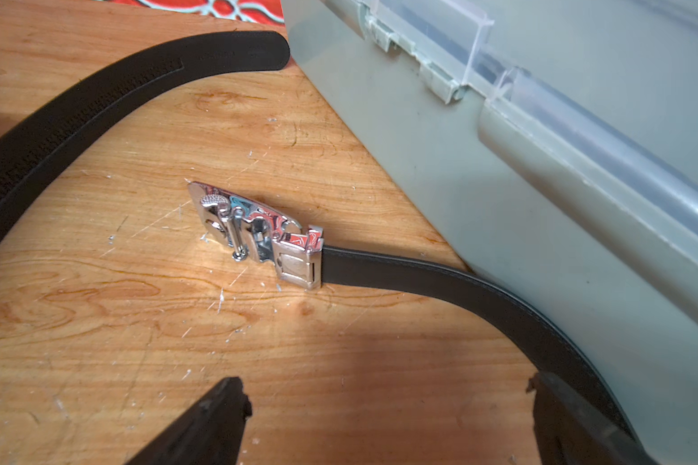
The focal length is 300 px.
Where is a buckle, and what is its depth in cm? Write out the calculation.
Position in the image: (242, 223)
Edges: (197, 211), (320, 261)
Size in pixels = sqrt((320 - 197)**2 + (261 - 211)**2) = 133 px
Real size ~ 7.6 cm
Depth = focal length * real size / size in pixels = 300 * 7.6 / 133 = 17.1 cm
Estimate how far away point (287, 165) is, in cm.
23.5
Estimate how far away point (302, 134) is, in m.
0.259
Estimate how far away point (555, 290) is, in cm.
13.9
